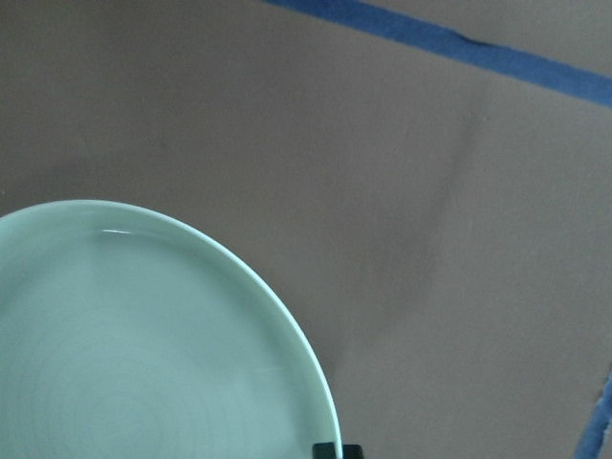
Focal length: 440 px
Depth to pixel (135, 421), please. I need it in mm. Approximately 177 millimetres.
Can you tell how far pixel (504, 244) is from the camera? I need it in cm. Approximately 17.2 centimetres.
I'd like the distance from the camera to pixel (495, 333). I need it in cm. Approximately 17.5 centimetres.
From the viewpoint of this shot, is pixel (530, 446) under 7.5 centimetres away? No.
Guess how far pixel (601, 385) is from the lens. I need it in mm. Approximately 174 millimetres.
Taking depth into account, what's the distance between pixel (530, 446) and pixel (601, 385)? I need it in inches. Approximately 1.5 inches.
